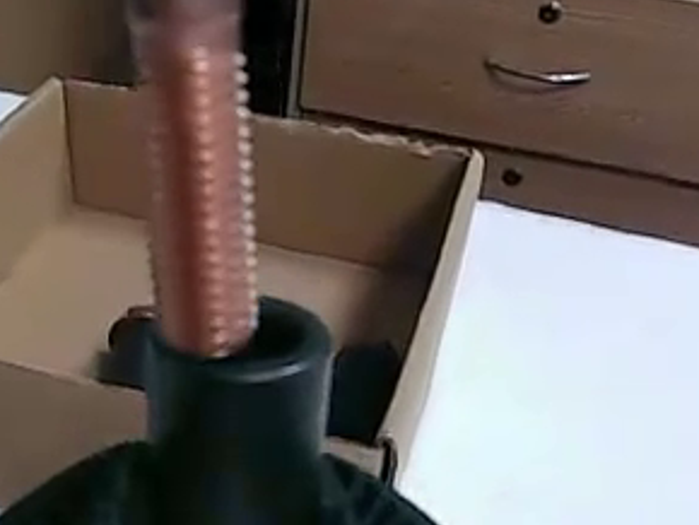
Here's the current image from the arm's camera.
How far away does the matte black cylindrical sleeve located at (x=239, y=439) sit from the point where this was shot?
Around 10.8 cm.
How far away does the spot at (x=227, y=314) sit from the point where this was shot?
Around 10.4 cm.
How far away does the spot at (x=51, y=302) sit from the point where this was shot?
Around 34.8 cm.
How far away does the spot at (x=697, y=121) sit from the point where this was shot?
Around 112.3 cm.
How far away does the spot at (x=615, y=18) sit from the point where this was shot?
Around 108.9 cm.
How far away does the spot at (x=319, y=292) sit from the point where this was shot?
Around 37.0 cm.
